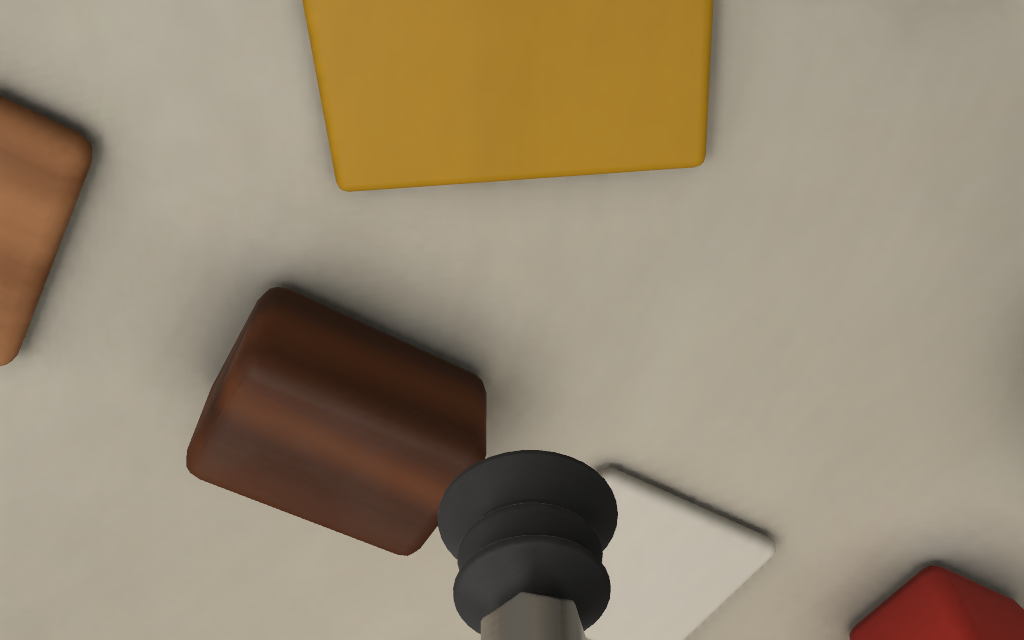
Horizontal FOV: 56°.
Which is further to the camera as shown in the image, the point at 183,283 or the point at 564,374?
the point at 564,374

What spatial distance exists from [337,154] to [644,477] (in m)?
0.184

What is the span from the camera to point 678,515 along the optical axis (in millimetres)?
391

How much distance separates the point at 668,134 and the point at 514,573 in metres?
0.210

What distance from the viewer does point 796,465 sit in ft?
1.280

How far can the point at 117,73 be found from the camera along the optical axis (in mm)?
294

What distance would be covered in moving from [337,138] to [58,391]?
157mm

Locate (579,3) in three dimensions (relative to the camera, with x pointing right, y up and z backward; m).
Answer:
(0.020, 0.092, -0.277)

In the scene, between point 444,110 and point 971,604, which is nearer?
point 444,110

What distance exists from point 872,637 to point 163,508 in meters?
0.314

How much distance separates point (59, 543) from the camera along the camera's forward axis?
406 millimetres

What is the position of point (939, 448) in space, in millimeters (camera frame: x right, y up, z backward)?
(173, -52, -387)

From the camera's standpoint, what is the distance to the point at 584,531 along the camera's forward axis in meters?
0.123

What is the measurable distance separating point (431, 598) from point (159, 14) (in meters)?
0.270

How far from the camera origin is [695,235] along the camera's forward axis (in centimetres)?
33.0

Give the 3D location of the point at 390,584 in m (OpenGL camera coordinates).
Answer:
(-0.054, -0.117, -0.425)

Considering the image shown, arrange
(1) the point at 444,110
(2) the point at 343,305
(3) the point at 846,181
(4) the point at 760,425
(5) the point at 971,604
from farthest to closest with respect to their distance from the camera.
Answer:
1. (5) the point at 971,604
2. (4) the point at 760,425
3. (2) the point at 343,305
4. (3) the point at 846,181
5. (1) the point at 444,110

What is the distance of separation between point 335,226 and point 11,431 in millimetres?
161

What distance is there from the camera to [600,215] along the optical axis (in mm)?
325

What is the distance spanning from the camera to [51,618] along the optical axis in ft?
1.418

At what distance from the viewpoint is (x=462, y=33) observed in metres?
0.281

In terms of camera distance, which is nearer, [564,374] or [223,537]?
[564,374]

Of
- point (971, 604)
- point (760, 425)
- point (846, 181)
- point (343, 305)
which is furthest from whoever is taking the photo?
point (971, 604)
